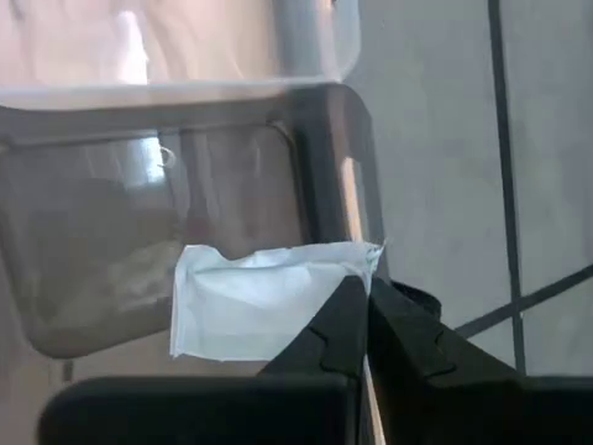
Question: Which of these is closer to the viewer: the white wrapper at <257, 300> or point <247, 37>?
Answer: The white wrapper at <257, 300>

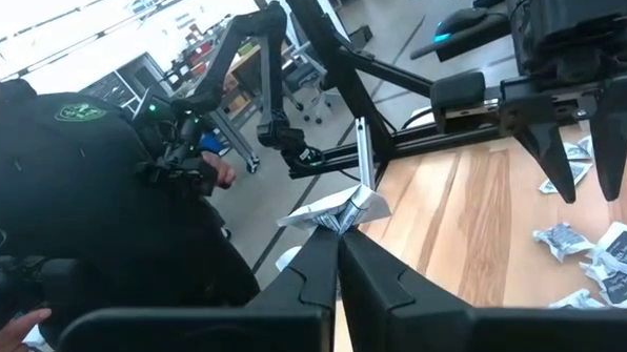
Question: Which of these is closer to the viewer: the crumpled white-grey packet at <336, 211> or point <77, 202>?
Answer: The crumpled white-grey packet at <336, 211>

